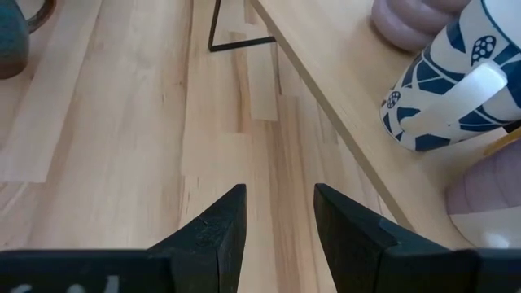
Input: If the goal is clearance from the handle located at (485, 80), is the correct sideways move for the gripper right or left? Format: JSON
Output: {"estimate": "left"}
Input: Should the mug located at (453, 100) go left or right if it is to be horizontally centred in this photo? Format: JSON
Output: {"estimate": "left"}
Input: If the gripper were moved 40 millimeters forward, would its fingertips pass beyond the mug? Format: JSON
Output: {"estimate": false}
